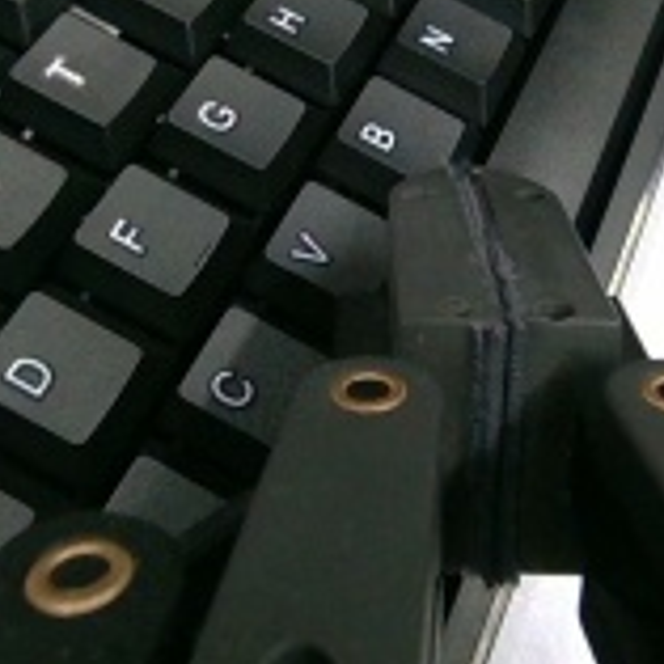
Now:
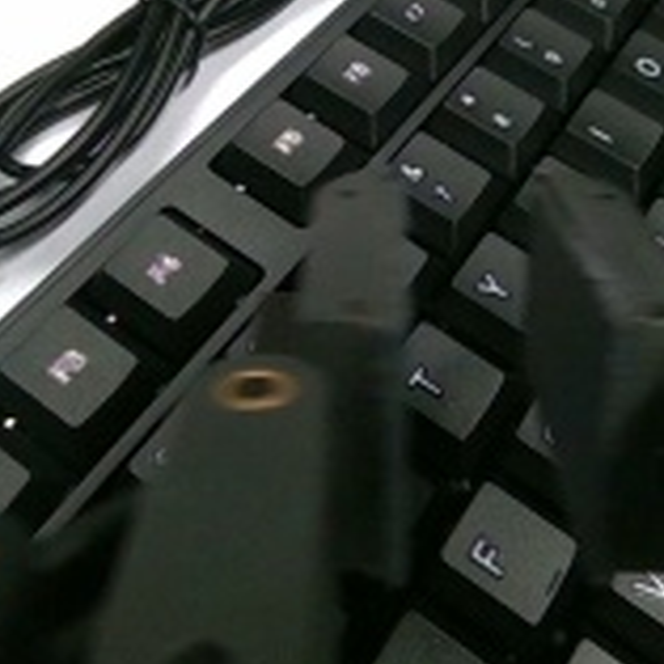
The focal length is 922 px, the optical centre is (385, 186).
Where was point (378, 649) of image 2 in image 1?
[5, 335]
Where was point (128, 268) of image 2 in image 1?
out of view
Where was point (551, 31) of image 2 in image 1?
out of view
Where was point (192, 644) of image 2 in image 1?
on the gripper
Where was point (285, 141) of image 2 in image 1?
out of view
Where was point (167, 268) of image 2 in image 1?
out of view
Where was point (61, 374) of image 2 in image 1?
out of view
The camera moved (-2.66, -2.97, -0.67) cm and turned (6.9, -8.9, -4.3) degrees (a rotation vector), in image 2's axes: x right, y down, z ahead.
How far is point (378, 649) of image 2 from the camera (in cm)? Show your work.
Match in image 1: (5, 335)
Lens distortion: small
Without the rotation = (5, 335) rotated by (-6.9, 8.9, 4.3) degrees = (143, 418)
Disparity in x = 143 - 378 = -235 px
Pixels from centre = 143 - 385 = -242 px
Depth = (focal length * move right - pixels from centre * move ahead) / disparity = (922 * (-2.66) - (-242) * (-0.67)) / (-235) = (-2452.52 - 162.14) / (-235) = -2614.66 / (-235) = 11.1 cm
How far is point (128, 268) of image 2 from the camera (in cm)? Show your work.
Match in image 1: out of view, so can't triangulate
Depth ~ 13.1 cm
